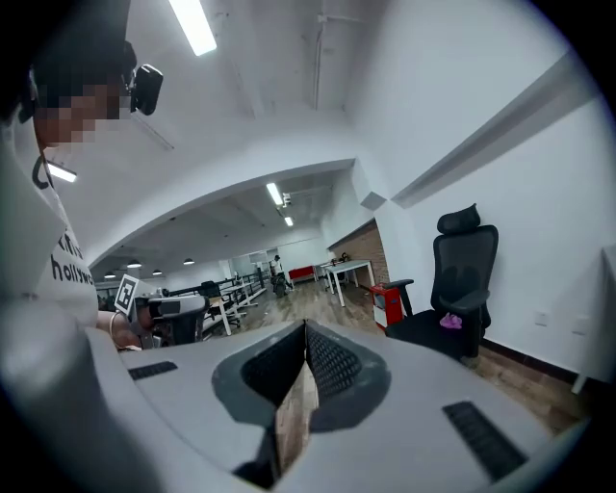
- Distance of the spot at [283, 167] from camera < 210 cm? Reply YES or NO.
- YES
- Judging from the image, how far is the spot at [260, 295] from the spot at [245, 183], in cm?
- About 523.7 cm
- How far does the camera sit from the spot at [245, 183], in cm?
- About 164.8 cm
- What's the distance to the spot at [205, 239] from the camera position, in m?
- About 5.714 m
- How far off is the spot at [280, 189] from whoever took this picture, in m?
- About 3.859 m
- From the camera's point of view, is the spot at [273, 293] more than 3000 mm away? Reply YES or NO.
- YES
